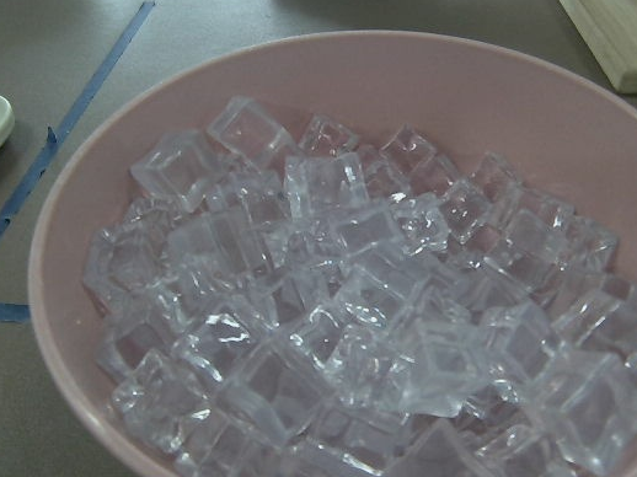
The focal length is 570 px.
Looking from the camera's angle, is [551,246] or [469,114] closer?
[551,246]

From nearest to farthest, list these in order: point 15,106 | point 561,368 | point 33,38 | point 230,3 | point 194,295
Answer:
1. point 561,368
2. point 194,295
3. point 15,106
4. point 33,38
5. point 230,3

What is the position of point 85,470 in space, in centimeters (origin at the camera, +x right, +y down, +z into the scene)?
(-8.6, 8.6, 21.4)

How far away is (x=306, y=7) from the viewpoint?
0.476 meters

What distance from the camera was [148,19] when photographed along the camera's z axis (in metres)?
0.470

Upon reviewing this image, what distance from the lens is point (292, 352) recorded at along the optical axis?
0.174 m

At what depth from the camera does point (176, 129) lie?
22.4 cm

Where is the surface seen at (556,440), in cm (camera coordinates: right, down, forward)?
(6.3, 5.3, 14.8)

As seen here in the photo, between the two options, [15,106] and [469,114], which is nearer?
[469,114]

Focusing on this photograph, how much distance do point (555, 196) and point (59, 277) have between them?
185mm

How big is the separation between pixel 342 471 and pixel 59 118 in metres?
0.312

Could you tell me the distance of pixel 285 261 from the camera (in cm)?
20.4

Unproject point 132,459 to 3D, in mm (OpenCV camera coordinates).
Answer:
(-39, 46, 120)

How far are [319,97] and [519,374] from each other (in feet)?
0.477

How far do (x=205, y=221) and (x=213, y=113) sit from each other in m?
0.057

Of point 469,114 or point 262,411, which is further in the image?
point 469,114

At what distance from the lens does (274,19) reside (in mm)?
463

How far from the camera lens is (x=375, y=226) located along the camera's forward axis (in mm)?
212

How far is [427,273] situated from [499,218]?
4.5cm

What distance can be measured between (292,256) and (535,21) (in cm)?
35.3

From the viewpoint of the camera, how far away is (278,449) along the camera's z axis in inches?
6.36

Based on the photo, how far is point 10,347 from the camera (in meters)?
0.253

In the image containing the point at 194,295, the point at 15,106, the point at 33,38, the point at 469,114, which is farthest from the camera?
the point at 33,38
